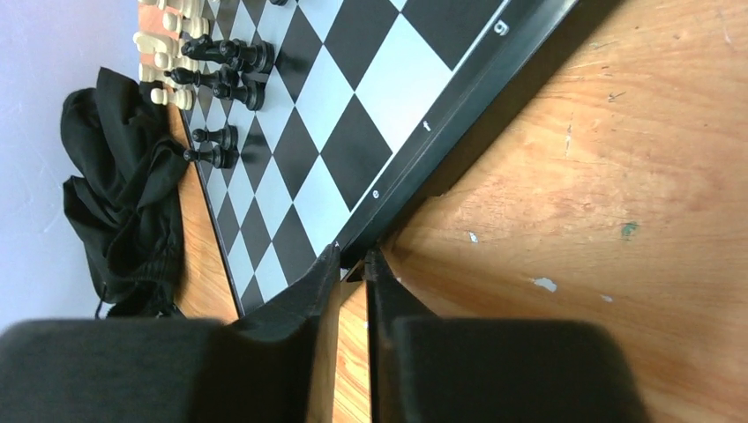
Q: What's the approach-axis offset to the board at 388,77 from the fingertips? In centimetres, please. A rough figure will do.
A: 3 cm.
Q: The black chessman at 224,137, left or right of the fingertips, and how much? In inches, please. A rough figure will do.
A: Left by 3 in.
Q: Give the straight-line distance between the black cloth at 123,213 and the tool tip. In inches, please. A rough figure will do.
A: 16 in.
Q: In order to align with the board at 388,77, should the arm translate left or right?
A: Right.
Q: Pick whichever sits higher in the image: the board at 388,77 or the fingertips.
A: The board at 388,77.
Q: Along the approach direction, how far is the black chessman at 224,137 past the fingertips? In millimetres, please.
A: 104 mm.
